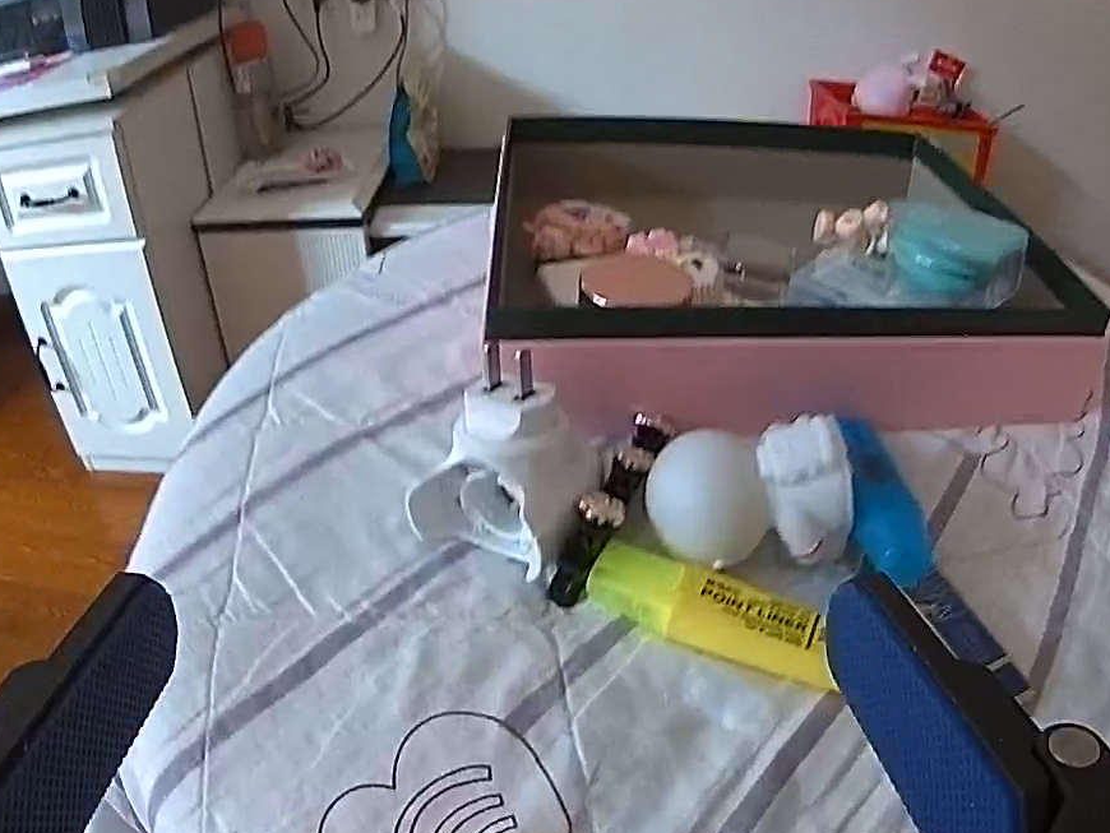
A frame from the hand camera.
> Is a leftward sweep from the image centre the one that risks meeting the pink box at (780, 369)?
(A) yes (B) no
(B)
> Is pulling the white plug adapter to the left in the photo a way to move it away from the white ball?
(A) yes (B) no
(A)
